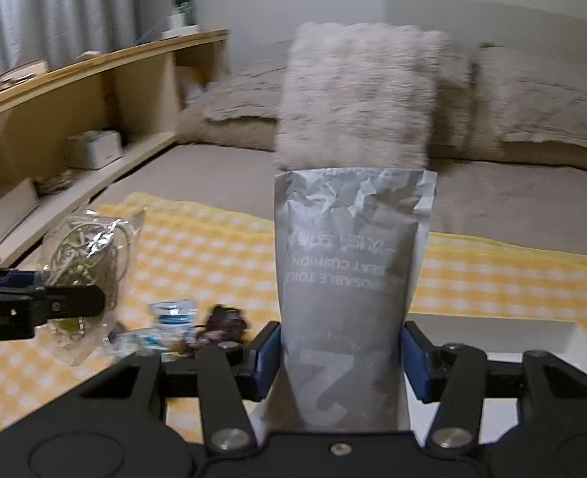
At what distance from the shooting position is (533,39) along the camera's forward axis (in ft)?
2.922

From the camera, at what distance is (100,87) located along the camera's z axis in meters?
1.021

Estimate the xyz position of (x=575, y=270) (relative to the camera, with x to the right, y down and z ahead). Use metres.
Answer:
(0.422, 0.049, 0.454)

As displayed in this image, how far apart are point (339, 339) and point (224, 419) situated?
6.1cm

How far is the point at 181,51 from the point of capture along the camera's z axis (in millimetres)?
1208

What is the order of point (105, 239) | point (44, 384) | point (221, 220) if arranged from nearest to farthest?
1. point (105, 239)
2. point (44, 384)
3. point (221, 220)

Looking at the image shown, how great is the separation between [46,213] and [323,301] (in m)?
0.811

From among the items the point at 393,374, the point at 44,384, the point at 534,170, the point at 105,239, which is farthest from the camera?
the point at 534,170

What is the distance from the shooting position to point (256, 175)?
86.3 cm

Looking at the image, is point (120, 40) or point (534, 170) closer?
point (534, 170)

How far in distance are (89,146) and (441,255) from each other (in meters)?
0.860

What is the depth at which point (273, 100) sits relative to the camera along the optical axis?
2.998 feet

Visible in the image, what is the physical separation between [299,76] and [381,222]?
2.526 ft

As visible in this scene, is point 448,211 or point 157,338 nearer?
point 157,338

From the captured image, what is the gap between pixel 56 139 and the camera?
0.892 metres

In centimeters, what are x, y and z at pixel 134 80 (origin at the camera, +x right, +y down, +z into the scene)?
(-50.9, -48.5, 103.6)

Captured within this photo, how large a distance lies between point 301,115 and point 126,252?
0.668m

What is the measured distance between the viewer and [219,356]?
92mm

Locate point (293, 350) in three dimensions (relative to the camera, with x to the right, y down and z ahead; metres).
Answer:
(0.000, 0.037, 0.121)

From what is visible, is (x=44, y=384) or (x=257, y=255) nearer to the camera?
(x=44, y=384)

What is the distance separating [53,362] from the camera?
1.328 feet

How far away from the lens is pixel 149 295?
52.8cm

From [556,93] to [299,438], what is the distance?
0.993m
